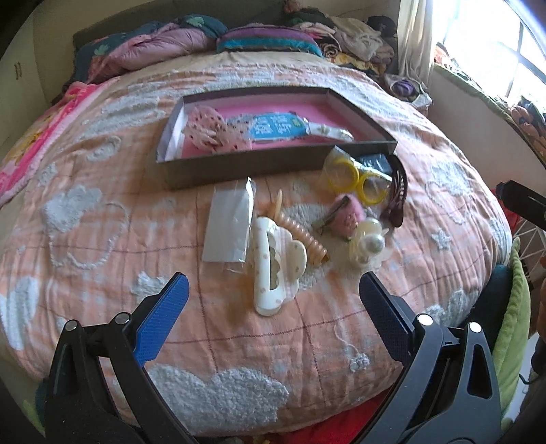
Operator: Distance of point 101,145 from the lens? Answer in a sentence.
Robot: The camera depth at point 101,145 is 26.9 cm.
Operator: Which has more distance from the camera: point 155,249 or point 215,367? Answer in a sentence.
Robot: Measured from the camera, the farther of point 215,367 and point 155,249 is point 155,249.
Operator: distance camera point 141,247
Answer in a sentence.
Robot: In camera coordinates, point 141,247 has a depth of 16.9 cm.
Operator: how far is point 165,378 from point 141,238 in real life
Answer in a sentence.
Robot: The real-world distance between point 141,238 and point 165,378 is approximately 12.9 cm.
